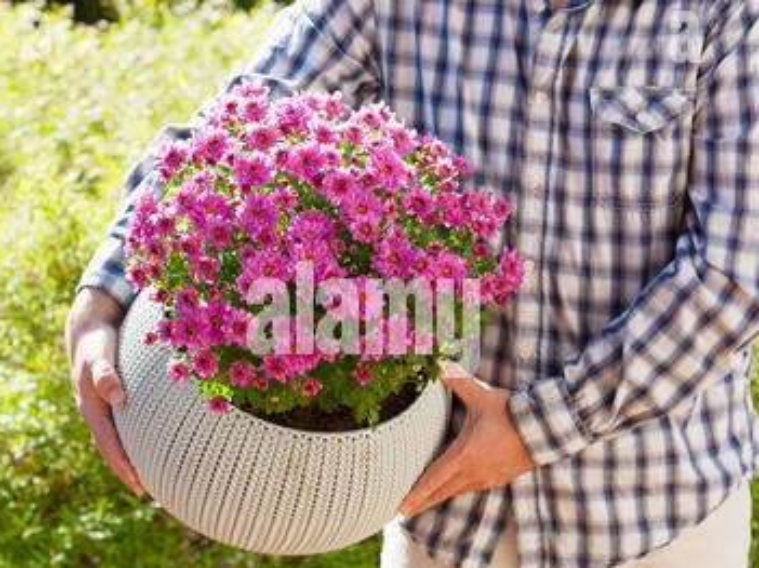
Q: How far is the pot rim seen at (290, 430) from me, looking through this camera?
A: 5.1 ft
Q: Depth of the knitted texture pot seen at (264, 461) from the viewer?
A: 5.1 ft
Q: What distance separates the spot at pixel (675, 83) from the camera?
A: 5.5 ft
